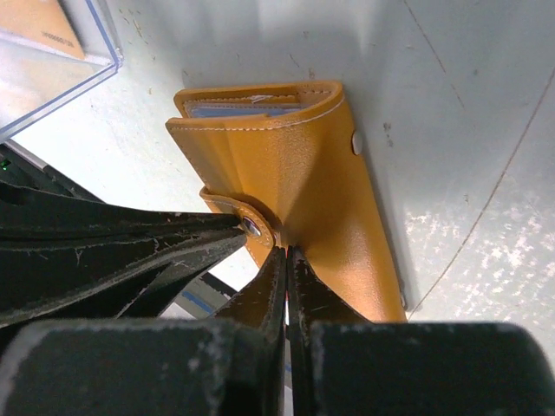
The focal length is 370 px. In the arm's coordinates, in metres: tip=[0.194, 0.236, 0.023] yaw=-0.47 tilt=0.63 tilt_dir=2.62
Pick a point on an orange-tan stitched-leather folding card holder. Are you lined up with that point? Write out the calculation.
Orange-tan stitched-leather folding card holder: at (262, 136)
Going straight down, the gripper lands at: (308, 229)
Error right in the picture ≈ -0.006 m
Error up in the picture ≈ 0.058 m
Picture right, in the arm's axes = (cos(yaw), sin(yaw)) = (cos(-0.47), sin(-0.47)) = (0.892, -0.453)
Picture up, in the arm's axes = (-sin(yaw), cos(yaw)) = (0.453, 0.892)
Move = error right × picture right + error up × picture up = -0.006 × (0.892, -0.453) + 0.058 × (0.453, 0.892) = (0.021, 0.054) m
Goal = tip + move = (0.194, 0.236) + (0.021, 0.054) = (0.215, 0.290) m
Distance to move = √(0.021² + 0.054²) = 0.058 m
Lined up (within 0.02 m)? 0.058 ≥ 0.02, so no
